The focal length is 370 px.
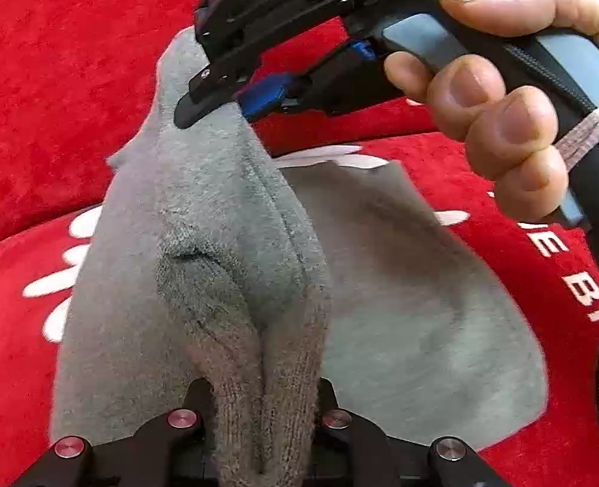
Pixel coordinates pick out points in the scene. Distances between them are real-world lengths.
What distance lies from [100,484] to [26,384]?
0.210 m

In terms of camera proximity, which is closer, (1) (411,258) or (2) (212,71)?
(2) (212,71)

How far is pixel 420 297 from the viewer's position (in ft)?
0.678

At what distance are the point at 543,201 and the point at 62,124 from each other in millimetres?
348

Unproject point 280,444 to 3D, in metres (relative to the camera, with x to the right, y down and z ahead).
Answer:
(-0.003, 0.045, 0.075)

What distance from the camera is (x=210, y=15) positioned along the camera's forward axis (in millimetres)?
109

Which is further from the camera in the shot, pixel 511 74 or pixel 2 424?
pixel 2 424

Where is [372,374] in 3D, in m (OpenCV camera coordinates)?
(0.038, 0.066, 0.178)

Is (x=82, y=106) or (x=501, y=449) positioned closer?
(x=501, y=449)

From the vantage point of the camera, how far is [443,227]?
0.252 metres

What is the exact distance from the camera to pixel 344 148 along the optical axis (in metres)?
0.384

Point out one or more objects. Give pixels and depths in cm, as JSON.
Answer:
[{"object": "red plush sofa cover", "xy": [8, 96], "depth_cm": 23.8}, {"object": "small grey knitted garment", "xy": [407, 297], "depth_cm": 20.8}]

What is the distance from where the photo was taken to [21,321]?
240 millimetres

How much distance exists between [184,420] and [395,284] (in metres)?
0.166

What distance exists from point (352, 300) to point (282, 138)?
0.675ft

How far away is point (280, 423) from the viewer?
8.0 cm

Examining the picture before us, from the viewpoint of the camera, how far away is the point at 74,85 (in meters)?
0.254

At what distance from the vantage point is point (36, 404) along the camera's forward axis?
7.28 inches
